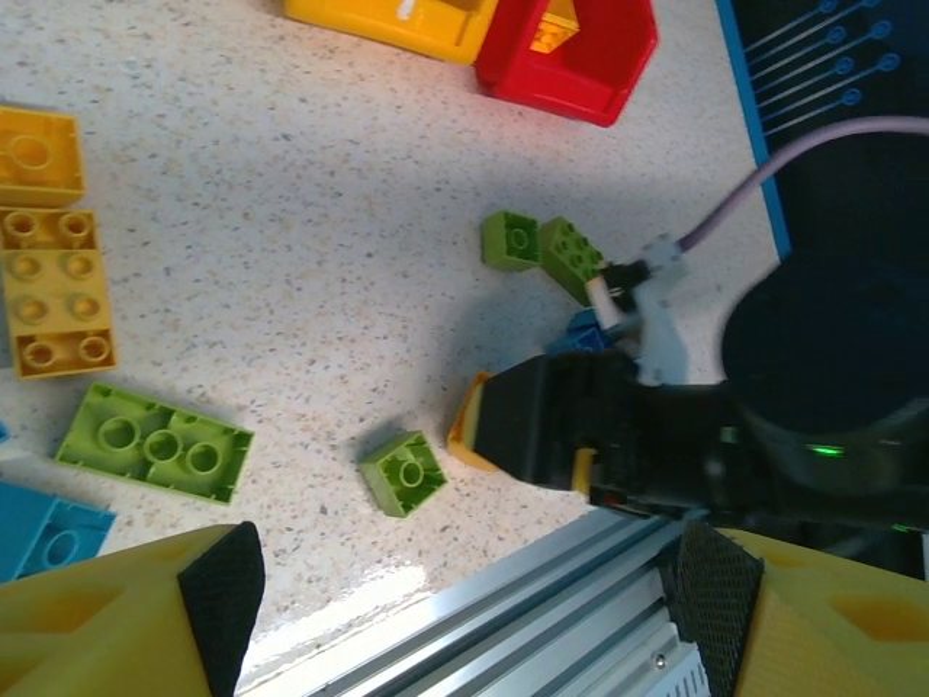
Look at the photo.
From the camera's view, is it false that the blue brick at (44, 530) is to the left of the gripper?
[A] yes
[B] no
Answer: B
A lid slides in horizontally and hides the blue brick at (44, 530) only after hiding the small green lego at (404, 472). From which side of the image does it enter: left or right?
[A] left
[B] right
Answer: B
